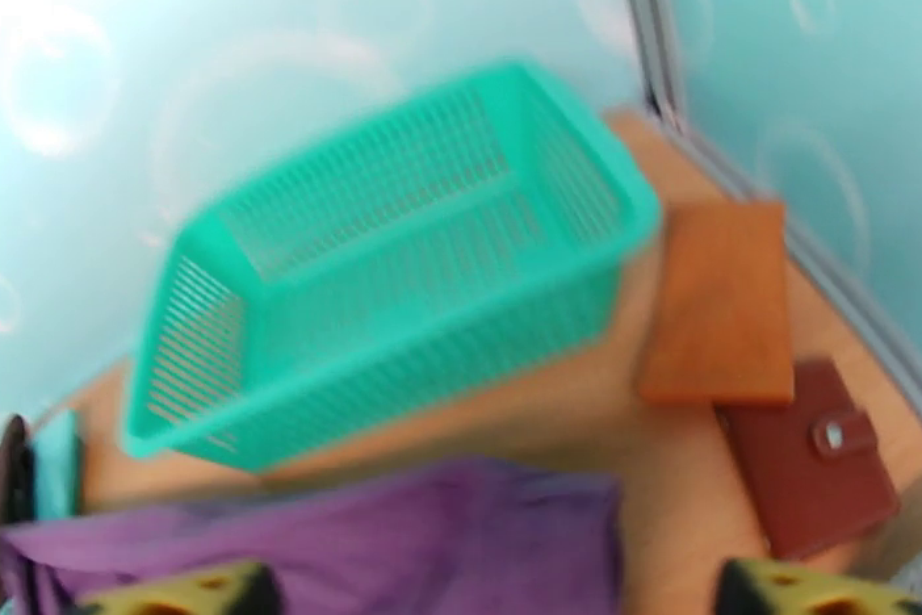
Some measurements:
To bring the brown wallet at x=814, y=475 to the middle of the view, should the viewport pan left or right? right
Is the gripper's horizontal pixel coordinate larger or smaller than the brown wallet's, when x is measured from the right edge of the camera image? larger
